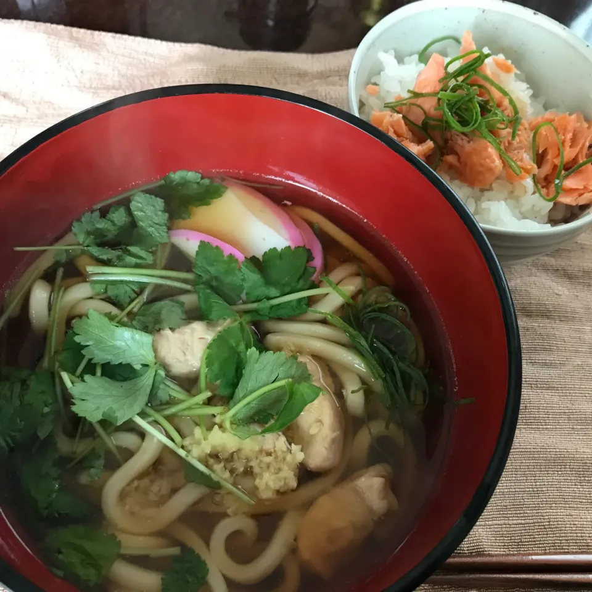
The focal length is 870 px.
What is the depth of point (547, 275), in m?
0.370
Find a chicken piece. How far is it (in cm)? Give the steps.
Location: (320, 422)
Endpoints: (317, 359), (321, 472)
Size in the image = √((321 - 317)² + (472 - 359)²) = 113 px
Real size ≈ 3.9 cm
Distance from the camera = focal length × real size / size in the image = 870 × 3.9 / 113 = 30.0 cm
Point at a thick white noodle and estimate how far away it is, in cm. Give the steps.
Location: (322, 353)
Endpoints: (269, 334), (382, 383)
Size in the image = √((382 - 269)² + (383 - 334)²) = 123 px
Real size ≈ 4.5 cm
Distance from the camera = focal length × real size / size in the image = 870 × 4.5 / 123 = 31.8 cm
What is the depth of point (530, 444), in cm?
32.9
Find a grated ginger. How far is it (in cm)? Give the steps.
Location: (249, 459)
Endpoints: (184, 443), (297, 472)
Size in the image = √((297 - 184)² + (472 - 443)²) = 117 px
Real size ≈ 3.9 cm
Distance from the camera = focal length × real size / size in the image = 870 × 3.9 / 117 = 29.0 cm
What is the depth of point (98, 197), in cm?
33.6
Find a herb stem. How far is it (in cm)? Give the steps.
Location: (191, 459)
Endpoints: (132, 417), (251, 504)
Size in the image = √((251 - 132)² + (504 - 417)²) = 147 px
Real size ≈ 4.9 cm
Distance from the camera = focal length × real size / size in the image = 870 × 4.9 / 147 = 29.0 cm
